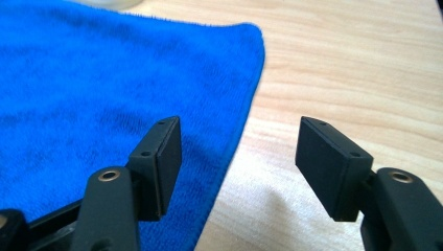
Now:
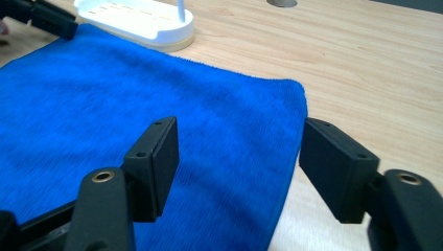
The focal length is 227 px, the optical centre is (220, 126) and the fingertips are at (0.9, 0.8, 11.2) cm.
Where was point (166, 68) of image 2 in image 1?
[112, 23]
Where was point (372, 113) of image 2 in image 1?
[332, 49]
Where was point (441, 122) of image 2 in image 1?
[399, 51]
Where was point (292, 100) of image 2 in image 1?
[248, 43]
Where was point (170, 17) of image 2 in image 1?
out of view
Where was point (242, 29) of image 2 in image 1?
out of view
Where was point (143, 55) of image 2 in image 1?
[86, 13]
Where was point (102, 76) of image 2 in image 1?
[42, 38]
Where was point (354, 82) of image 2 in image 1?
[315, 22]
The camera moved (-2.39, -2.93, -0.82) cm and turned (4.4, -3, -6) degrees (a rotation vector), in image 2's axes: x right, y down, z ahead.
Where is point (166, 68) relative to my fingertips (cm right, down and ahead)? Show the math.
Match in image 1: (112, 23)
Lens distortion: small
Without the rotation = (112, 23) rotated by (-4.4, 3, 6) degrees = (139, 36)
Disparity in y = 36 - 68 = -32 px
Pixels from centre = 36 - 126 = -90 px
Depth = (focal length * move down - pixels from centre * move ahead) / disparity = (227 * (-2.93) - (-90) * (-0.82)) / (-32) = (-665.11 - 73.8) / (-32) = -738.91 / (-32) = 23.1 cm
Right of the camera = (x - centre x) * depth / focal length = (166 - 220) * 23.1 / 227 = -5.5 cm
Down from the camera = (y - centre y) * depth / focal length = (68 - 126) * 23.1 / 227 = -5.9 cm
From the fingertips = (right, down, depth) - fingertips = (-5.5, -5.9, 23.1) - (0.9, 0.8, 11.2) = (-6.4, -6.7, 11.9) cm
Between the fingers? no
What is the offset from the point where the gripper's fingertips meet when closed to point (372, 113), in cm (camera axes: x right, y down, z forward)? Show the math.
Match in image 1: (332, 49)
Lens distortion: small
Without the rotation = (332, 49) rotated by (-4.4, 3, 6) degrees = (351, 79)
Disparity in y = 79 - 113 = -34 px
Pixels from centre = 79 - 126 = -47 px
Depth = (focal length * move down - pixels from centre * move ahead) / disparity = (227 * (-2.93) - (-47) * (-0.82)) / (-34) = (-665.11 - 38.54) / (-34) = -703.65 / (-34) = 20.7 cm
Right of the camera = (x - centre x) * depth / focal length = (372 - 220) * 20.7 / 227 = 13.9 cm
Down from the camera = (y - centre y) * depth / focal length = (113 - 126) * 20.7 / 227 = -1.2 cm
From the fingertips = (right, down, depth) - fingertips = (13.9, -1.2, 20.7) - (0.9, 0.8, 11.2) = (13.0, -2.0, 9.5) cm
Between the fingers? no
